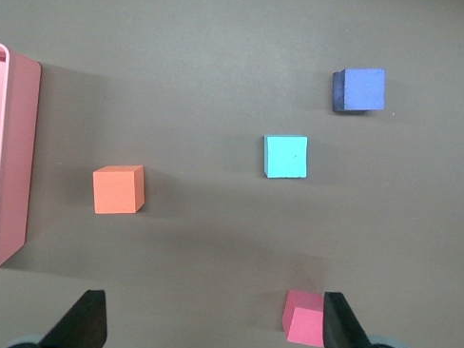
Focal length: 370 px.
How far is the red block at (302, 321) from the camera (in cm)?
56.6
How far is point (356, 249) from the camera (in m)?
0.621
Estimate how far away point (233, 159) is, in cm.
59.6
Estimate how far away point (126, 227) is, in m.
0.605
